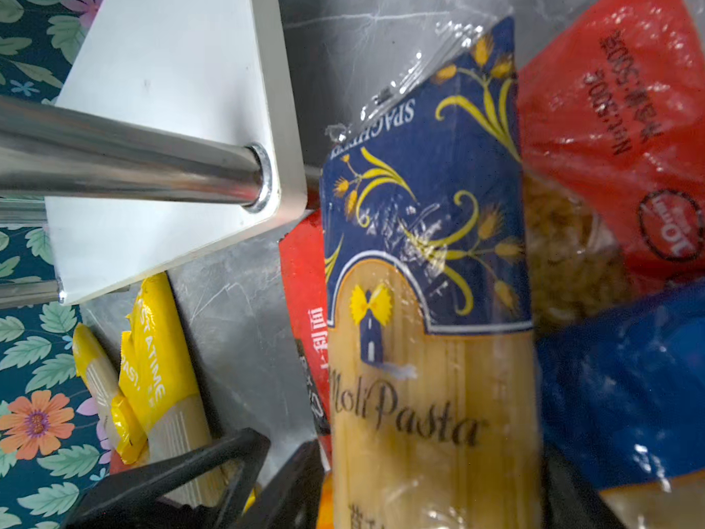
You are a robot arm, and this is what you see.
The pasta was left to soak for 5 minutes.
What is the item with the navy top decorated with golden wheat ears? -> It is a pack of spaghetti.
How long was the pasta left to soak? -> It was left to soak for 5 minutes.
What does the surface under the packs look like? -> It is a grey surface with a marble-like pattern.
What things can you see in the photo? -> There are several packs of pasta in navy, red, blue and yellow packaging, a white board with a metal pole, a floral-patterned covering and part of a black gripper.
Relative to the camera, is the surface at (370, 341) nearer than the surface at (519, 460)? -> nope
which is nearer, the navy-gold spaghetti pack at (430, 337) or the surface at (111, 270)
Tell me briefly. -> The navy-gold spaghetti pack at (430, 337).
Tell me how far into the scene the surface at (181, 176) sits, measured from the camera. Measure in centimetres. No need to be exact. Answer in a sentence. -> That's 15 cm.
